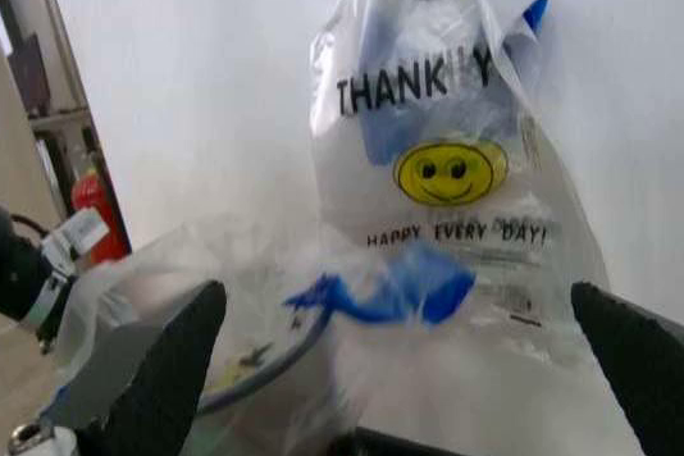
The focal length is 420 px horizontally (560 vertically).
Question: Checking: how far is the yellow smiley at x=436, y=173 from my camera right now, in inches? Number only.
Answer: 18.4

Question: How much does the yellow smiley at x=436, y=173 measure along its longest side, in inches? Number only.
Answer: 4.8

